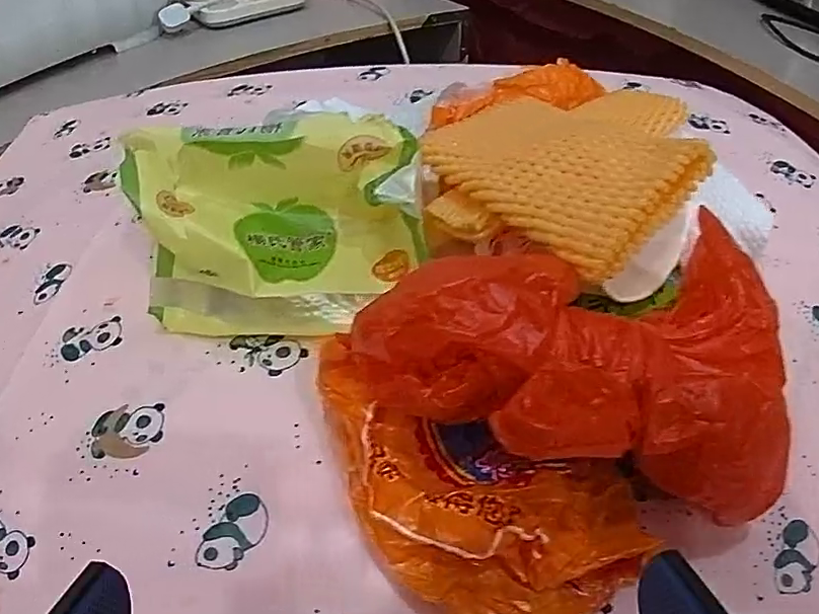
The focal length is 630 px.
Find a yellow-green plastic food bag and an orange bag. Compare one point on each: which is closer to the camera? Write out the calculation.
Yellow-green plastic food bag: pixel (255, 212), depth ≈ 26.3 cm
Orange bag: pixel (678, 385), depth ≈ 16.9 cm
Depths: 16.9 < 26.3
Closer to the camera: orange bag
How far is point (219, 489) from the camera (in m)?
0.23
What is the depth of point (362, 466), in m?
0.20
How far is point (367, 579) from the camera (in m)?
0.21
